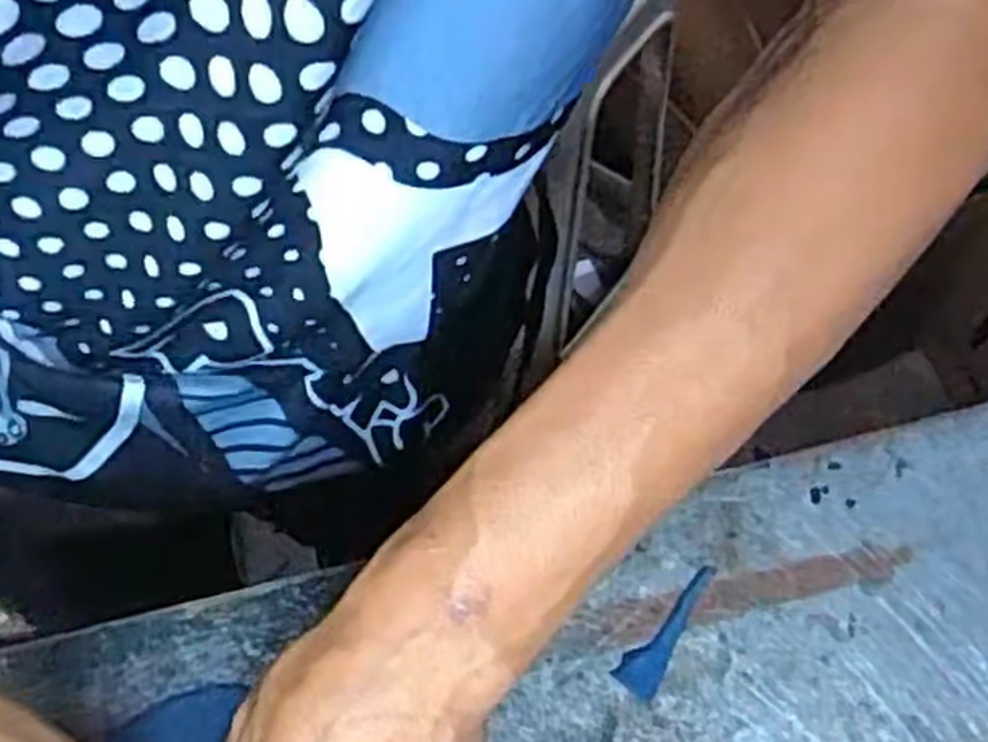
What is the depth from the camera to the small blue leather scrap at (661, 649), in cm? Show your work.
Edge pixels: (714, 571), (623, 689)
Physical size across the line of sight ≈ 6.1 cm
Size in the image = √((714 - 623)² + (689 - 571)²) = 149 px
Focal length ≈ 980 px
Depth = focal length × physical size / size in the image = 980 × 6.1 / 149 = 40.1 cm
